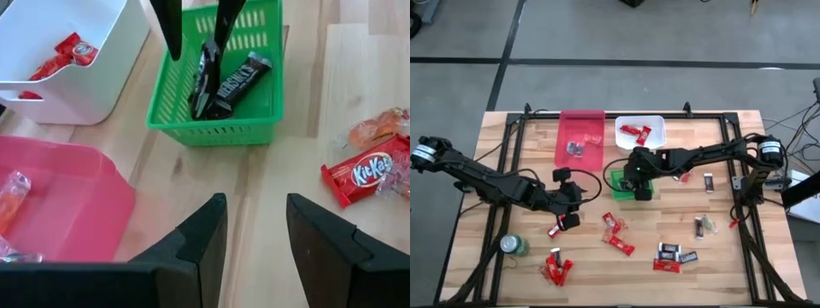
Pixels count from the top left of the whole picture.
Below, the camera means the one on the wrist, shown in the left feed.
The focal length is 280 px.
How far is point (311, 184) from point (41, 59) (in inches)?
14.85

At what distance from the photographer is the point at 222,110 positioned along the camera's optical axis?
27.3 cm

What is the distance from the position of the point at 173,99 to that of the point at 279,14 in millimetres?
127

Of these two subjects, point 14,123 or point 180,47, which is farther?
point 14,123

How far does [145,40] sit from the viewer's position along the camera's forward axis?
0.387 m

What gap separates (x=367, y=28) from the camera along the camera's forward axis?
0.288 metres

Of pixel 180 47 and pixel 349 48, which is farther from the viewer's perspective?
pixel 349 48

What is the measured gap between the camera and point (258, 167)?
0.814ft

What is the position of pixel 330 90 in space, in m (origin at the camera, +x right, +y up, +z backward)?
(0.125, 0.063, -0.264)

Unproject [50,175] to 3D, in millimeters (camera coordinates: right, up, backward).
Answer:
(-165, -23, -314)

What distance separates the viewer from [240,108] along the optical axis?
281mm

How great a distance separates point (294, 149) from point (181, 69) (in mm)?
143

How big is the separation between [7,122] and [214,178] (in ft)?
0.984

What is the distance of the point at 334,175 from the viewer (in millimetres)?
212

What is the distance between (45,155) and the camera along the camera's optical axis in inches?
10.69

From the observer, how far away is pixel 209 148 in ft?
0.898

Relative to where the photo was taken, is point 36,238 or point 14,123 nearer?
point 36,238
